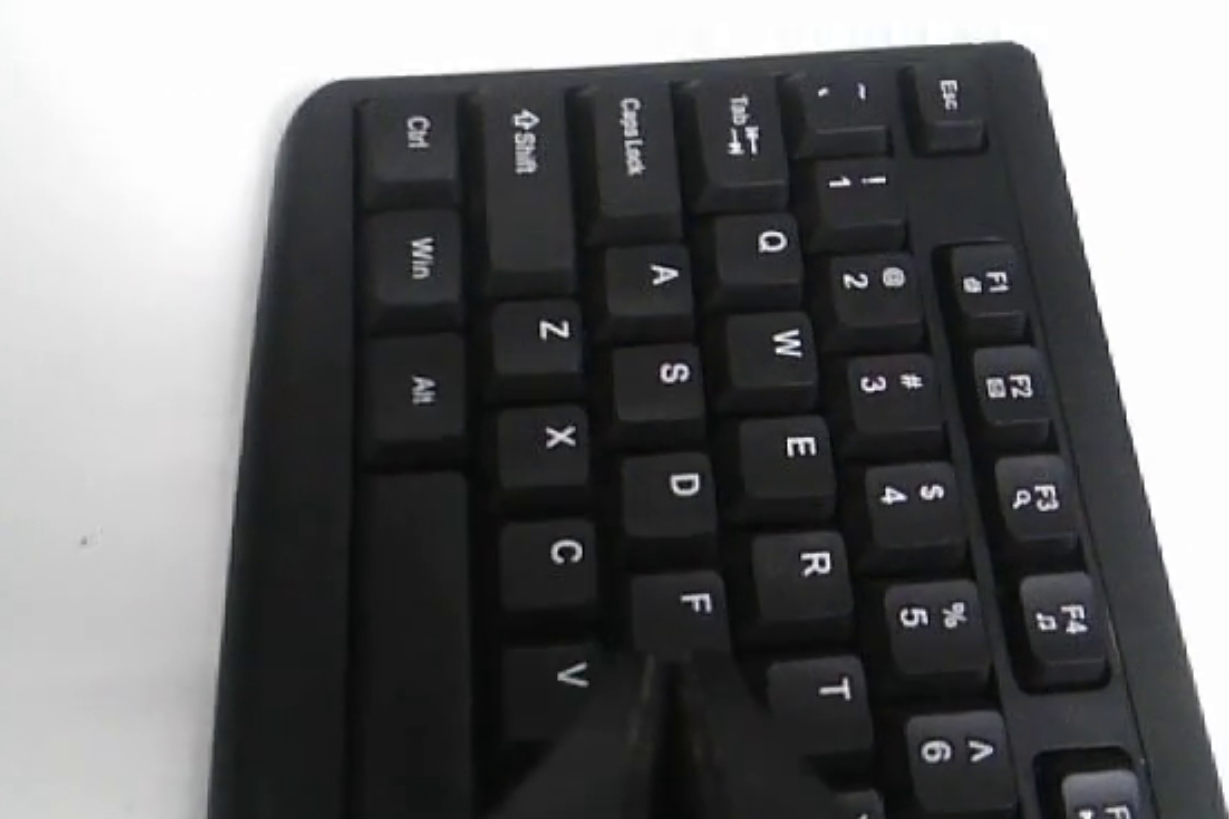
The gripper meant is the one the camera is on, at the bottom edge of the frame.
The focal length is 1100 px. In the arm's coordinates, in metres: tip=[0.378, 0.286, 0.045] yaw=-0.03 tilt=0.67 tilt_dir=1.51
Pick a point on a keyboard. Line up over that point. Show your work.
Keyboard: at (672, 358)
Spot straight below the gripper: (651, 800)
Gap right in the image ~ 0.002 m
Gap up in the image ~ 0.069 m
Image right, in the arm's axes = (cos(yaw), sin(yaw)) = (cos(-0.03), sin(-0.03)) = (1.000, -0.030)
Image up, in the arm's axes = (-sin(yaw), cos(yaw)) = (0.030, 1.000)
Move = gap right * image right + gap up * image up = 0.002 * (1.000, -0.030) + 0.069 * (0.030, 1.000) = (0.004, 0.069) m
Goal = tip + move = (0.378, 0.286) + (0.004, 0.069) = (0.382, 0.355) m
Distance to move = sqrt(0.004**2 + 0.069**2) = 0.069 m
Already lined up (within 0.02 m)? 0.069 >= 0.02, so no
